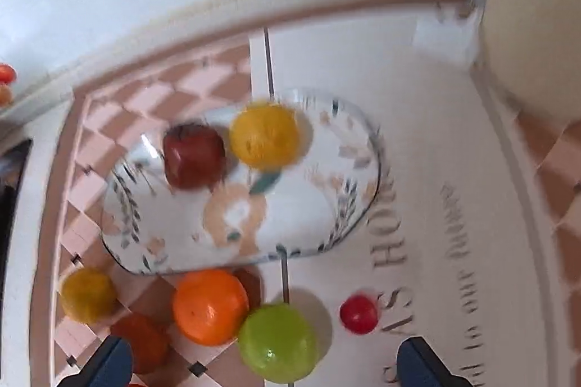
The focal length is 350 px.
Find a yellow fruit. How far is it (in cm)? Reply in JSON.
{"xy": [264, 136], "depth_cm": 25.9}
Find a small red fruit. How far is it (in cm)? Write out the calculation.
Position in the image: (359, 314)
Edge pixels: (346, 328), (374, 300)
Span in pixels = sqrt((374 - 346)^2 + (328 - 300)^2) = 40 px
Actual span ≈ 2.9 cm
Depth = focal length * actual span / span in pixels = 350 * 2.9 / 40 = 25.4 cm
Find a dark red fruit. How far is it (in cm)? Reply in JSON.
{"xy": [194, 157], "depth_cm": 27.8}
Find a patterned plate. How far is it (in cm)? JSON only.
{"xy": [322, 199], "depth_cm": 28.6}
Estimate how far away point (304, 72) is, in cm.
34.1
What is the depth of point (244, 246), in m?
0.289
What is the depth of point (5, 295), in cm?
40.2
